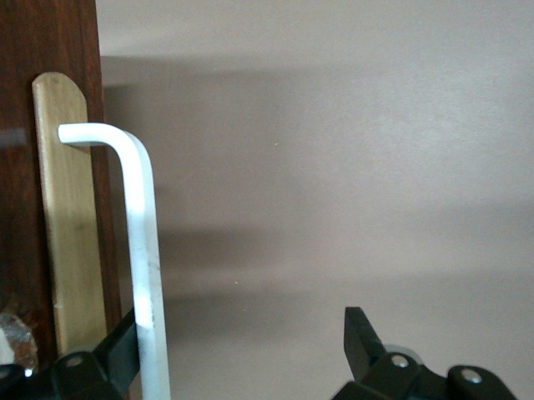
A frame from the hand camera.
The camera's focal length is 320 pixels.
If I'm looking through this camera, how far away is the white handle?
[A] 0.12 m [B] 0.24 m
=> [A]
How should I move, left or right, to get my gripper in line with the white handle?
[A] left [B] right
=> [A]
